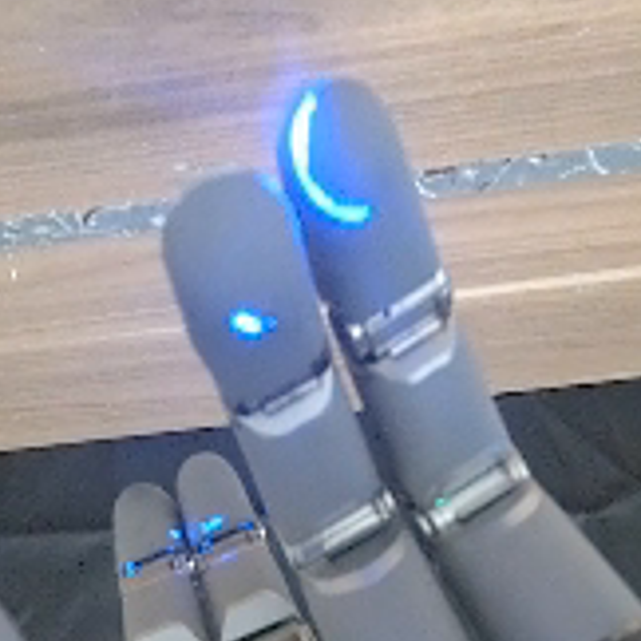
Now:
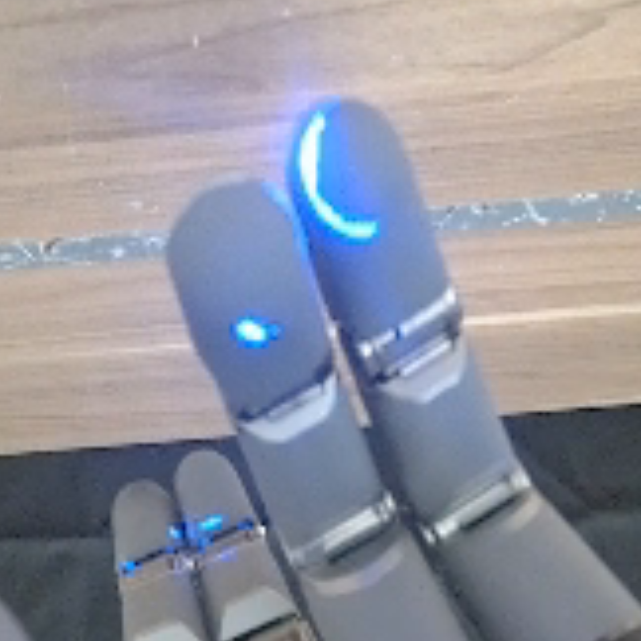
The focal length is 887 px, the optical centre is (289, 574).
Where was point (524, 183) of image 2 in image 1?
[587, 129]
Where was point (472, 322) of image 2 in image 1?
[503, 291]
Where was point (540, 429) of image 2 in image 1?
[581, 402]
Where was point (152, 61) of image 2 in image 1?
out of view
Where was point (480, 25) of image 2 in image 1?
out of view
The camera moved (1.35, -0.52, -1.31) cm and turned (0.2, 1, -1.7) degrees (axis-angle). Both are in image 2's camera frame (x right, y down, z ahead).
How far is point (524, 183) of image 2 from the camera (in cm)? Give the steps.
Same point in image 1: (587, 129)
Lens distortion: small, but non-square pixels can throw off triangulation
Depth by eye ≈ 27.6 cm
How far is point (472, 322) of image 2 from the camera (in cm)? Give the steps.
Same point in image 1: (503, 291)
Lens distortion: small, but non-square pixels can throw off triangulation
Depth by eye ≈ 38.9 cm
